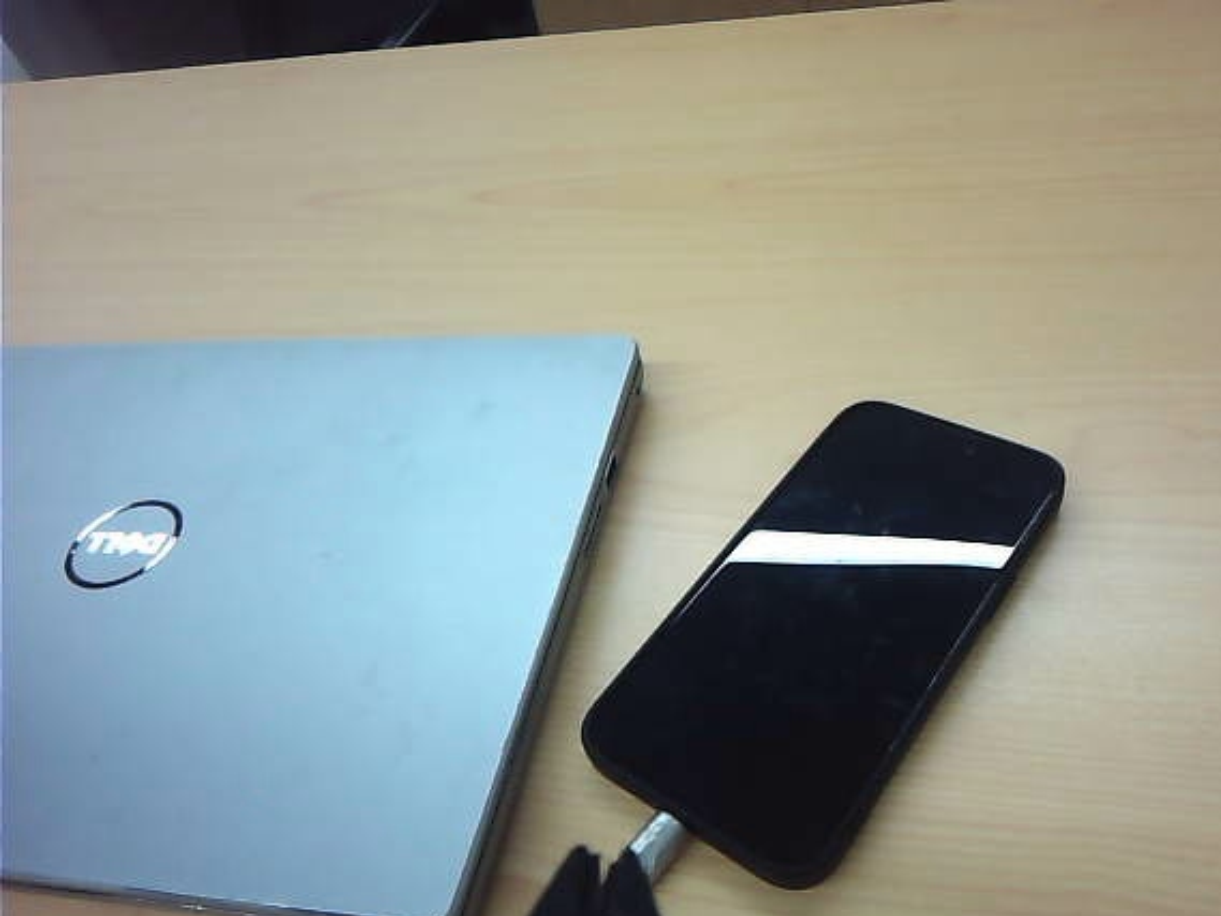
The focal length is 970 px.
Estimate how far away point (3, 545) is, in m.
0.347
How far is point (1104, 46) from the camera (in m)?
0.544
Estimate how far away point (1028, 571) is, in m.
0.300
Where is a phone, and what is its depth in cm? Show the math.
Position in the image: (827, 633)
Edges: (723, 550), (943, 692)
Apparent size = √((943 - 723)² + (692 - 550)²) = 262 px
Real size ≈ 8.1 cm
Depth = focal length · real size / apparent size = 970 · 8.1 / 262 = 30.0 cm
